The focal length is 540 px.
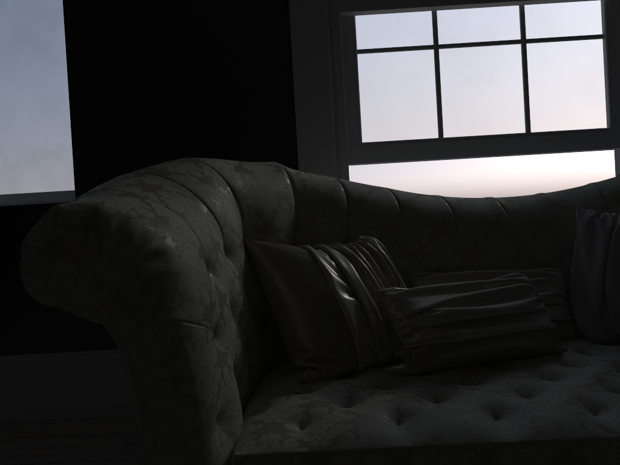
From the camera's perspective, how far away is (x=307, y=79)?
8.33ft

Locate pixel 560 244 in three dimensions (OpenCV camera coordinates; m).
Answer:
(0.92, 0.01, 1.98)

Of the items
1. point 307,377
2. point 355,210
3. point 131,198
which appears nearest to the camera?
point 131,198

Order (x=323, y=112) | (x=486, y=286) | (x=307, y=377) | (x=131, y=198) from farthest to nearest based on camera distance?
(x=323, y=112), (x=486, y=286), (x=307, y=377), (x=131, y=198)

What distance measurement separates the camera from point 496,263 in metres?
1.97

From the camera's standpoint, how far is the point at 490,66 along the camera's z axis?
8.65 feet

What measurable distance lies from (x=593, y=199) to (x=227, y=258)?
4.72ft

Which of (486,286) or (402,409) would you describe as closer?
(402,409)

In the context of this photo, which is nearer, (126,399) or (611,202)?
(611,202)

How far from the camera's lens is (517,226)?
2.02m

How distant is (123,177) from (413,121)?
1.64 meters

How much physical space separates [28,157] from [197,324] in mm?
2470

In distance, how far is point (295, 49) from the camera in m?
2.54

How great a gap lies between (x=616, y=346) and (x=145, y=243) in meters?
1.42

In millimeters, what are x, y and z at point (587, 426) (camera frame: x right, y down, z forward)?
(557, 369, 1080)

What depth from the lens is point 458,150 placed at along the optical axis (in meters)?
2.62

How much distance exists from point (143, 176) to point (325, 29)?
1467 millimetres

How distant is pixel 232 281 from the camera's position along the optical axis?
145 cm

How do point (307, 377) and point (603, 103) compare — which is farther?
point (603, 103)

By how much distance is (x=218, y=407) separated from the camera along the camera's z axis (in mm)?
1116

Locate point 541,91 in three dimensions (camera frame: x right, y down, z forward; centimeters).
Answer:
(114, -74, 264)

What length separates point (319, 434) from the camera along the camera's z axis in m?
1.11

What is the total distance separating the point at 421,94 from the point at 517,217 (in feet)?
2.99
